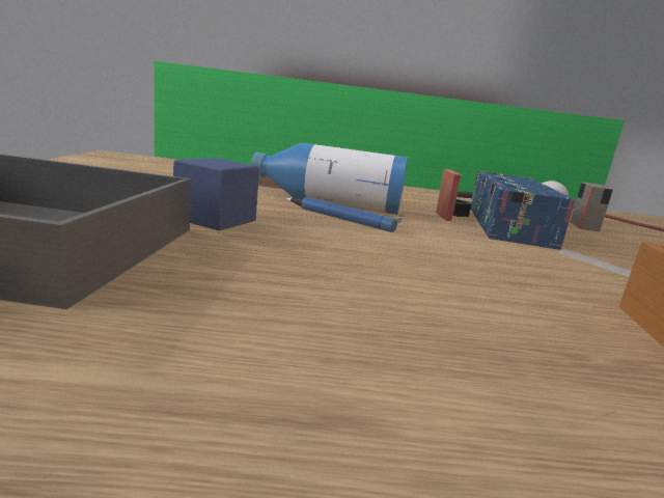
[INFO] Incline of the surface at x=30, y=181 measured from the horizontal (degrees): 90
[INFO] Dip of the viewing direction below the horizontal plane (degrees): 17
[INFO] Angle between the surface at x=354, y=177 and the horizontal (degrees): 79
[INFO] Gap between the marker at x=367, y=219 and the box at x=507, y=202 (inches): 4
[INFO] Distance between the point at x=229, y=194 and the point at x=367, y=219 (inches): 6
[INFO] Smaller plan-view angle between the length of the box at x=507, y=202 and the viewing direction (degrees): 9
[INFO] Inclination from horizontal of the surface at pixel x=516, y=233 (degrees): 90
